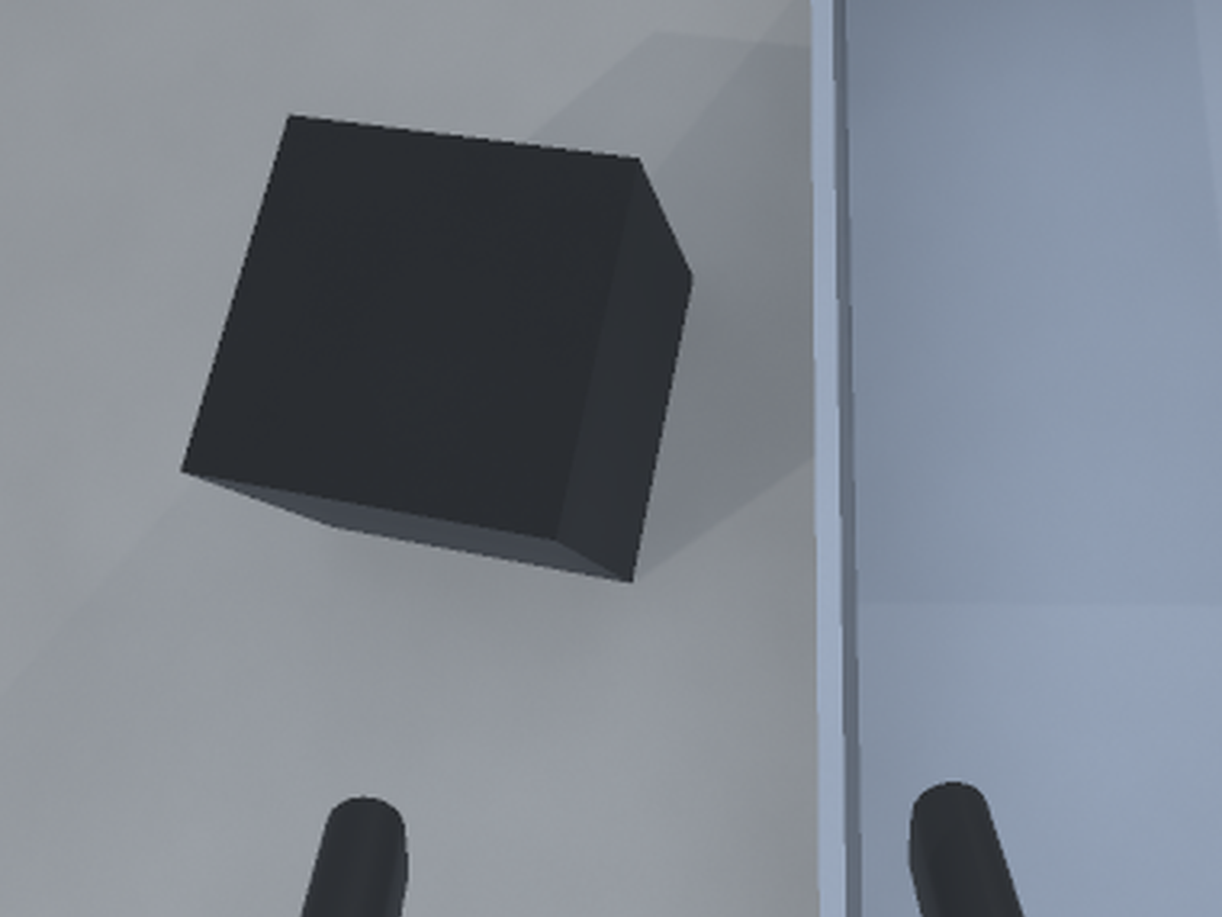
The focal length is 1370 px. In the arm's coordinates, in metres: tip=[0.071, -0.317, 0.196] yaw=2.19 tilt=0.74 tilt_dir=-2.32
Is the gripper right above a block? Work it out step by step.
Block: pixel (451, 345)
Spot straight below the gripper: (769, 791)
Offset right in the image ≈ -0.039 m
Offset up in the image ≈ 0.063 m
Image right, in the arm's axes = (cos(yaw), sin(yaw)) = (cos(2.19), sin(2.19)) = (-0.580, 0.814)
Image up, in the arm's axes = (-sin(yaw), cos(yaw)) = (-0.814, -0.580)
Move = offset right · image right + offset up · image up = -0.039 · (-0.580, 0.814) + 0.063 · (-0.814, -0.580) = (-0.029, -0.068) m
New position = tip + move = (0.071, -0.317) + (-0.029, -0.068) = (0.042, -0.385) m
Distance to move = √((-0.029)² + (-0.068)²) = 0.074 m
Lined up (within 0.02 m)? 0.074 ≥ 0.02, so no
